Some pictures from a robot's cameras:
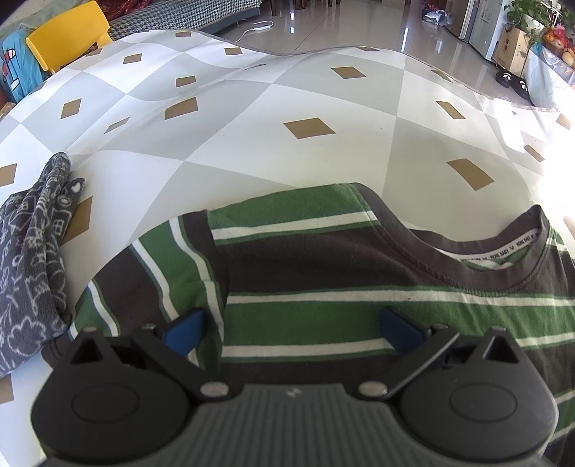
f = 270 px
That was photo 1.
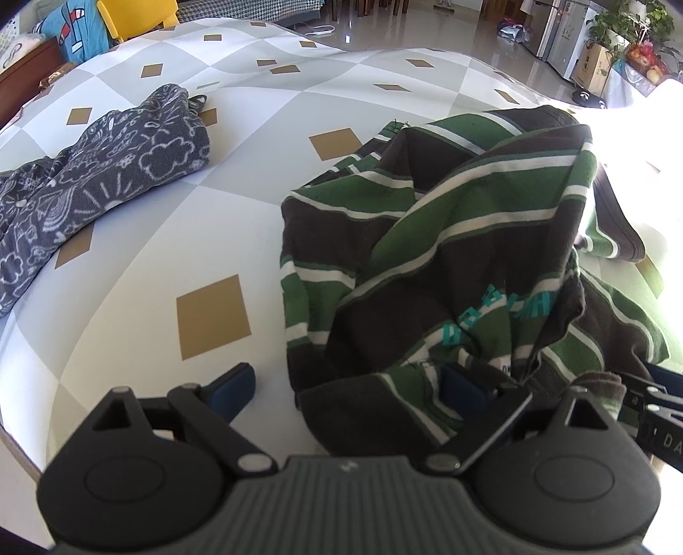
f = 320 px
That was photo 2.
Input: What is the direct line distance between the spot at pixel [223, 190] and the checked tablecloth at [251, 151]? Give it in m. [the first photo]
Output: Roughly 0.052 m.
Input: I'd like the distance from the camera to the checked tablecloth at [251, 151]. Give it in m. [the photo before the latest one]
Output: It's 0.228 m away.
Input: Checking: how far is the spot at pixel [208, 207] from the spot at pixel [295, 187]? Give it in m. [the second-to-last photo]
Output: Around 0.068 m, point to point.
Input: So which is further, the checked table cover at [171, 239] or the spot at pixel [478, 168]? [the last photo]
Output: My answer is the checked table cover at [171, 239].
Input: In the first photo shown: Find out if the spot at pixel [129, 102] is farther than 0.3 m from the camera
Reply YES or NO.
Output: YES
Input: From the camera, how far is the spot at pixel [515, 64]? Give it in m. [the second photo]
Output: Looks like 1.592 m.
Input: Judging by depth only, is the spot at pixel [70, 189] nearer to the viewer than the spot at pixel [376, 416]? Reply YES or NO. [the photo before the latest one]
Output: NO
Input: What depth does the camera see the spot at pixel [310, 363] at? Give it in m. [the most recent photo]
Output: 0.135 m or so.
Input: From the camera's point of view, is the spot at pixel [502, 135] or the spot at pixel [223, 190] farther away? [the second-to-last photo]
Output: The spot at pixel [502, 135] lies farther out.
